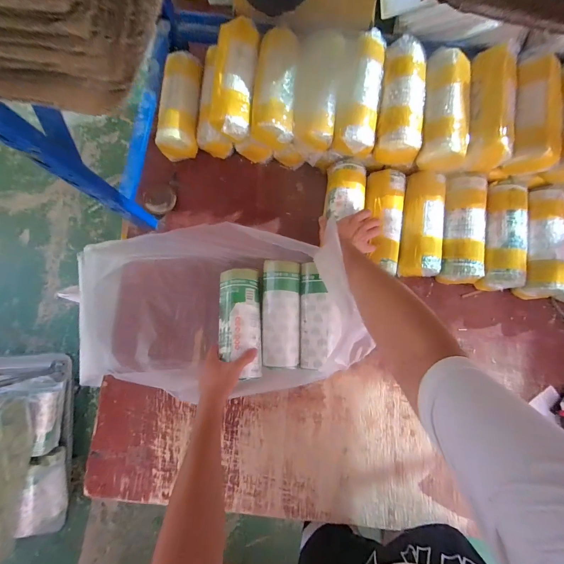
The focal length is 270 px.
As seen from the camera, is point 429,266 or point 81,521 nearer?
point 429,266

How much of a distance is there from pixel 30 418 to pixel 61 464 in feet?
0.842

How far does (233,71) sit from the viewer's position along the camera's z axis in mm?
601

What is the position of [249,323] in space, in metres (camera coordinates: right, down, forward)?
(-0.069, 0.088, 0.577)

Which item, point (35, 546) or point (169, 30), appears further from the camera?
point (35, 546)

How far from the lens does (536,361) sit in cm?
67.4

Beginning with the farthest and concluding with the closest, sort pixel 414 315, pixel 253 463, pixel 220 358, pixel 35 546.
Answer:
pixel 35 546, pixel 253 463, pixel 220 358, pixel 414 315

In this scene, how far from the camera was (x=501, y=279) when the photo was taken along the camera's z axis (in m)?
0.615

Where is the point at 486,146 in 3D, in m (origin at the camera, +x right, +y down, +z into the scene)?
(0.429, -0.284, 0.573)

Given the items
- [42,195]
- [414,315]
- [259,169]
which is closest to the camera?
[414,315]

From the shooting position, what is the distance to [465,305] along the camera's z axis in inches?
26.94

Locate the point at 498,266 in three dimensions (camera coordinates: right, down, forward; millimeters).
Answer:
(492, -35, 620)

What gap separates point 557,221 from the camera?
61.0 centimetres

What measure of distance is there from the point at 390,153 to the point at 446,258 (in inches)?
10.84

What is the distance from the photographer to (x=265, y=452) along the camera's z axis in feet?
2.101

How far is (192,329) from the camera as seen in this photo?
0.686m

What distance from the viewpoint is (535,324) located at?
26.52 inches

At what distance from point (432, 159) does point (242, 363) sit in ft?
1.934

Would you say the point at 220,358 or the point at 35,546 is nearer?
the point at 220,358

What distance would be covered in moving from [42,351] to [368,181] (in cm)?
169.7

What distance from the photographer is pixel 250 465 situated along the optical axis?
0.638m

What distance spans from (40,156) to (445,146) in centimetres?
72.7

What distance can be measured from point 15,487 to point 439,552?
4.453ft
